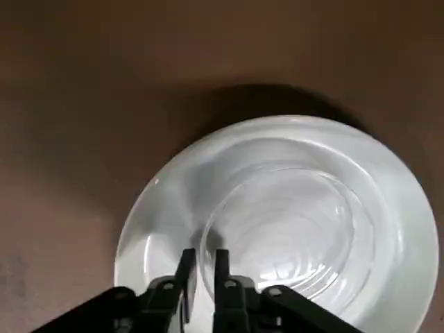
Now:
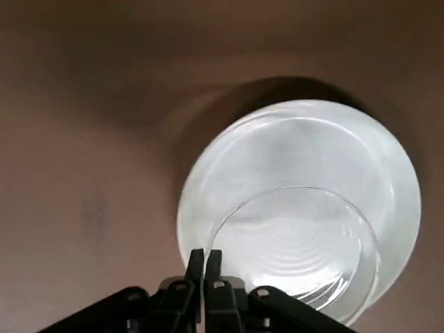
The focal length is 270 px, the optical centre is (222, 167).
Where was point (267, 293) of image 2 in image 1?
on the gripper
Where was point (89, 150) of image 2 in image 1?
out of view
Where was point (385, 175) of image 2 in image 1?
[388, 205]
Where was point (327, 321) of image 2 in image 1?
on the gripper
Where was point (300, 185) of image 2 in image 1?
[280, 225]
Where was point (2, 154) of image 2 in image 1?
out of view
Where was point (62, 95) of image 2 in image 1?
out of view
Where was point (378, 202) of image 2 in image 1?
[381, 239]
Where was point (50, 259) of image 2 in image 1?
out of view
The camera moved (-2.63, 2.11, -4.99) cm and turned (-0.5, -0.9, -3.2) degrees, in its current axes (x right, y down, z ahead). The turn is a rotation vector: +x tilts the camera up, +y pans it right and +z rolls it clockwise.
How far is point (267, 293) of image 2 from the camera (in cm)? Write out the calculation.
Match in image 1: it moves with the camera, so can't triangulate
Depth ≈ 10.1 cm
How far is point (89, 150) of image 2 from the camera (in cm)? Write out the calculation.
Match in image 1: out of view, so can't triangulate
Depth ≈ 20.1 cm
